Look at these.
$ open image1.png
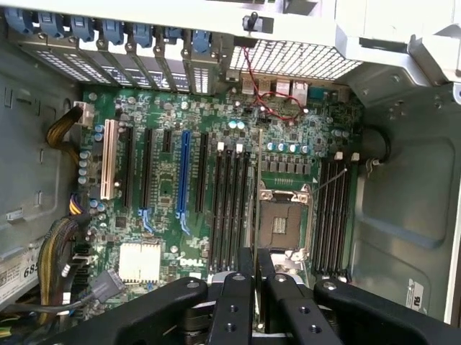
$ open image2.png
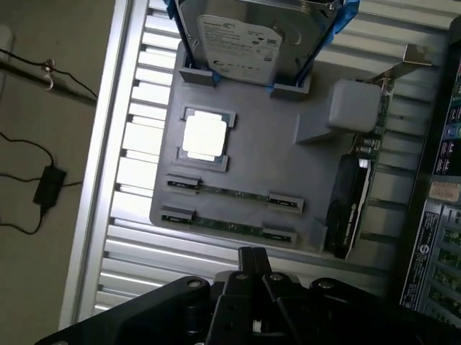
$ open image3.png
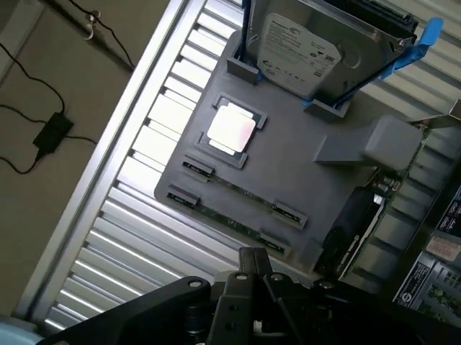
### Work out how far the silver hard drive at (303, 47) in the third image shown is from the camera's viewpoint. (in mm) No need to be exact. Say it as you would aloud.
Two hundred eight millimetres

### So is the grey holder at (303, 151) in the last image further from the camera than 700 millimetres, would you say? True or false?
False

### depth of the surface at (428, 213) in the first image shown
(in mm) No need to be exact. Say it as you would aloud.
Two hundred thirty-eight millimetres

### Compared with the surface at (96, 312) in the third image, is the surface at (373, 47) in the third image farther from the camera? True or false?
False

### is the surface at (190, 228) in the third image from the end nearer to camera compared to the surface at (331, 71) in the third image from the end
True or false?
False

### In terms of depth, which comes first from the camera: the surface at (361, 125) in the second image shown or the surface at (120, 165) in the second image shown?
The surface at (361, 125) in the second image shown

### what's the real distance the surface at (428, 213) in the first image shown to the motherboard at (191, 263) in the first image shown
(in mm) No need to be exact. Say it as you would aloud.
Two hundred forty-five millimetres

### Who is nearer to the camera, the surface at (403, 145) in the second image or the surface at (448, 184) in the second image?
The surface at (448, 184) in the second image

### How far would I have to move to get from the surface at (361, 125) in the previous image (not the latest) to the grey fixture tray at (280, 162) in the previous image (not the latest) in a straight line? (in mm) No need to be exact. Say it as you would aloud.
One hundred forty-one millimetres

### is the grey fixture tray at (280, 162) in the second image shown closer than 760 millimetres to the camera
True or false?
True

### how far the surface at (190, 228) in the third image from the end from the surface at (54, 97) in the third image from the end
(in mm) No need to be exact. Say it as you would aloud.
One hundred ninety-four millimetres

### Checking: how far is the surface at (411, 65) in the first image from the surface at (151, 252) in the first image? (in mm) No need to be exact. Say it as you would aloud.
Three hundred millimetres

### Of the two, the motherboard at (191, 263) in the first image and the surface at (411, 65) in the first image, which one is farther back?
The motherboard at (191, 263) in the first image

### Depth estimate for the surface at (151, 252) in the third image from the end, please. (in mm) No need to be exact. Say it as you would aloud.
Three hundred twenty millimetres

